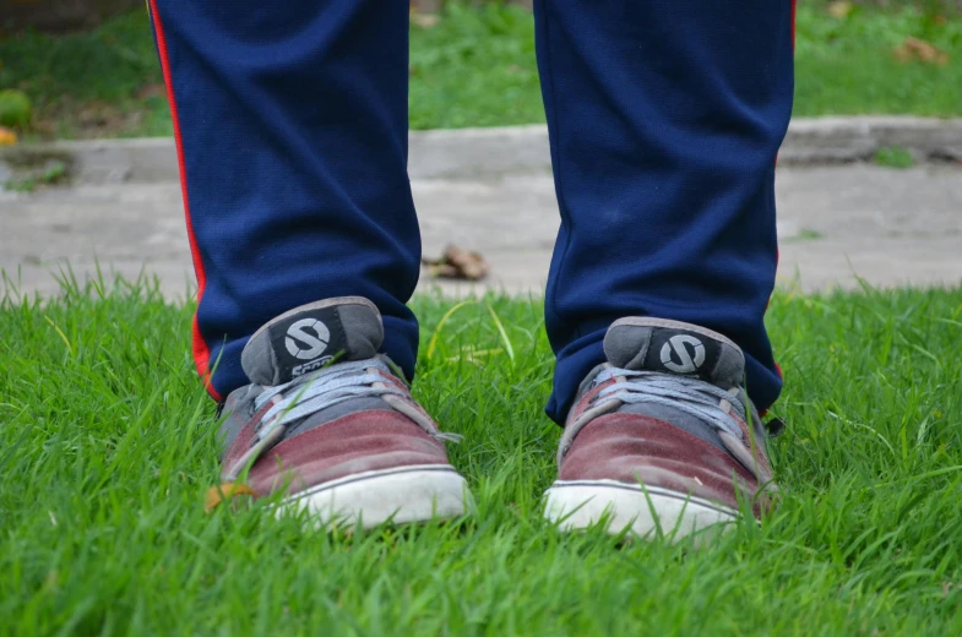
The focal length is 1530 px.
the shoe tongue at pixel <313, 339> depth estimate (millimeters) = 822
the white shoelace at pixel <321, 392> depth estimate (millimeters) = 812
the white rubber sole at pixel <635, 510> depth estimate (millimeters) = 759
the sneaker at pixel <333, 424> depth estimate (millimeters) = 794
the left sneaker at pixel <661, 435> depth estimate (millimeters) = 802
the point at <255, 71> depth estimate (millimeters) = 803
